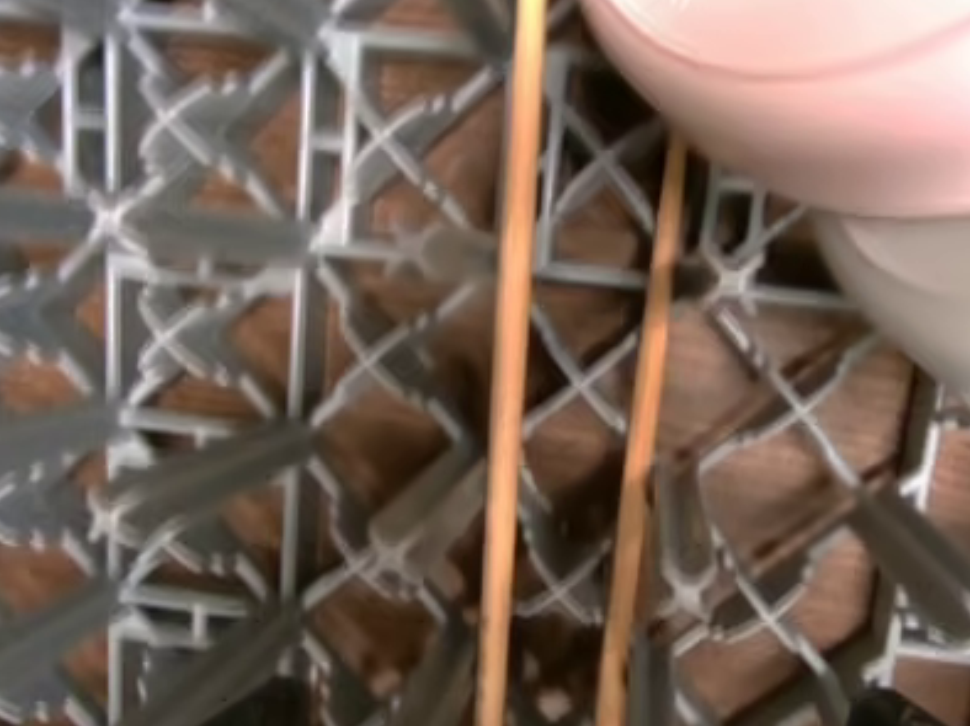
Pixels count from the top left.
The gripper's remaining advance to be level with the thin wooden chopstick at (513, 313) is 9.7 centimetres.
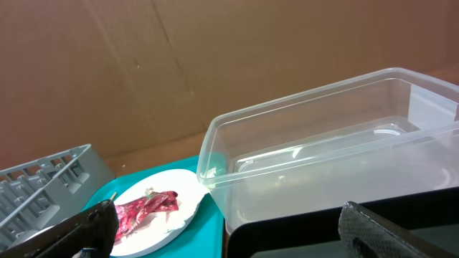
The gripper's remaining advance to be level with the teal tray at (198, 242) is 15.4 centimetres.
